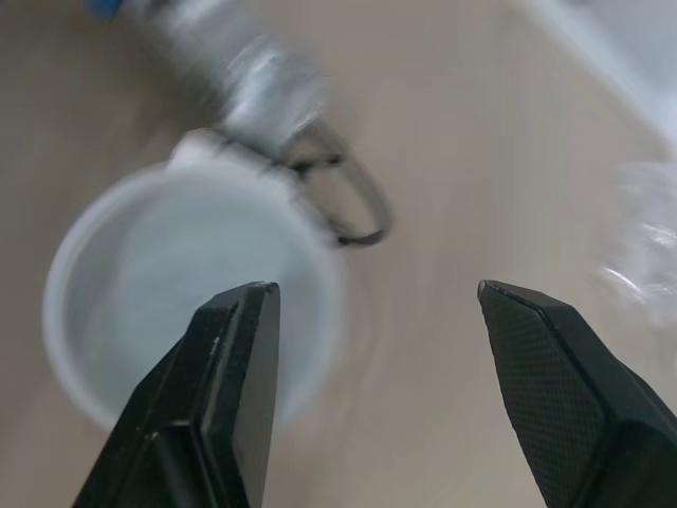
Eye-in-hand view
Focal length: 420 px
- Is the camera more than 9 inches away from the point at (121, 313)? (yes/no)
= No.
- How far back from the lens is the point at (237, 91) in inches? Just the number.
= 8.9
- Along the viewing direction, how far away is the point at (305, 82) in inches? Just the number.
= 9.3
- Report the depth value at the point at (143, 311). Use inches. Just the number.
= 4.0
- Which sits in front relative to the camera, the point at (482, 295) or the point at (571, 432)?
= point at (571, 432)
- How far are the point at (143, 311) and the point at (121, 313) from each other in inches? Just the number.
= 0.2
